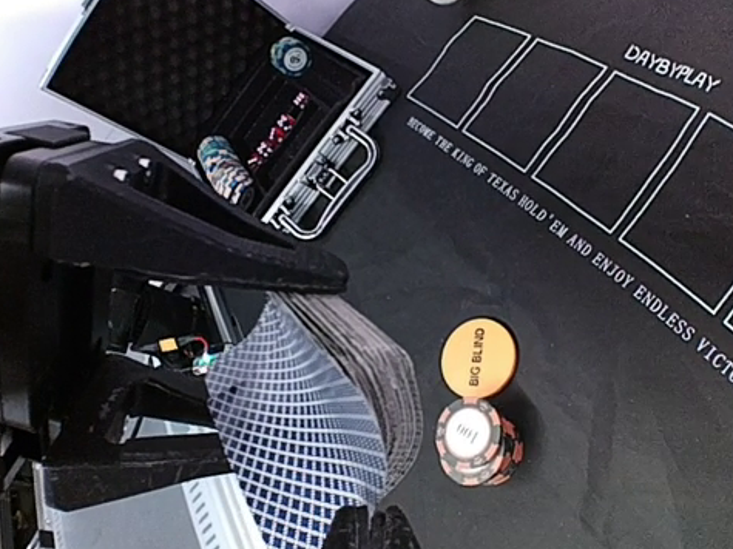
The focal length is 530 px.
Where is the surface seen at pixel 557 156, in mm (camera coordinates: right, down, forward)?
(122, -75, 314)

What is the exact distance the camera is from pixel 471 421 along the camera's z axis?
0.27 metres

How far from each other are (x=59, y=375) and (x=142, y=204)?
0.06 meters

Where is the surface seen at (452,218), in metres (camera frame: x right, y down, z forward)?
(0.059, -0.038, 0.355)

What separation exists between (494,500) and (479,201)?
19.1cm

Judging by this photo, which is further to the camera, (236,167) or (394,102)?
(236,167)

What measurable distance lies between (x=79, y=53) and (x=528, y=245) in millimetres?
460

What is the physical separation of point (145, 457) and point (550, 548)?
0.21m

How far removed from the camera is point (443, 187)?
0.37m

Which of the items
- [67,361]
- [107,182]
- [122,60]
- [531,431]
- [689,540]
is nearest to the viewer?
[107,182]

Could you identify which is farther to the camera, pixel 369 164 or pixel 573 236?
pixel 369 164

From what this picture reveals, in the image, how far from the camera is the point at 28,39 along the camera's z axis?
0.45 meters

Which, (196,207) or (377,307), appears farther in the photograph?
(377,307)

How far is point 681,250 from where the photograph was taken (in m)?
0.24

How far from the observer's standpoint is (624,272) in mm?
264

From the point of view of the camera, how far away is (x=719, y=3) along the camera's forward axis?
0.26 metres

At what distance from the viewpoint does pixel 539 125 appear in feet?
1.09

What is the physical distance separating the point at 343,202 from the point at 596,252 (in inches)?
8.59

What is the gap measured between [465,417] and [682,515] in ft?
0.42

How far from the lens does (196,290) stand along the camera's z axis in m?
0.52

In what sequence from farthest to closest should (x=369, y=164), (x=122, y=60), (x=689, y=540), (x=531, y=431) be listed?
(x=122, y=60) → (x=369, y=164) → (x=531, y=431) → (x=689, y=540)

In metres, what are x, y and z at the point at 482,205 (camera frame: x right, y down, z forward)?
(0.077, -0.046, 0.343)

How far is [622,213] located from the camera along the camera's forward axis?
27.5cm
